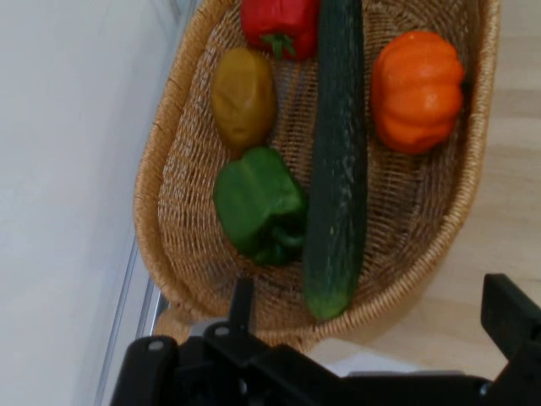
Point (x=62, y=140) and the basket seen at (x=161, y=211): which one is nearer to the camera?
basket seen at (x=161, y=211)
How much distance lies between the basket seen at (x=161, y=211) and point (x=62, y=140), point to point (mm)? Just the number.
144
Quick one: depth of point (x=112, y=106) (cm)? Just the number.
55.6
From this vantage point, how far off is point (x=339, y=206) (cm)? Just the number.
33.0
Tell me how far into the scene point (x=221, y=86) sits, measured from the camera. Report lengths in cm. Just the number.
42.9
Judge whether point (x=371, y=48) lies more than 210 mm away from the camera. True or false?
True.
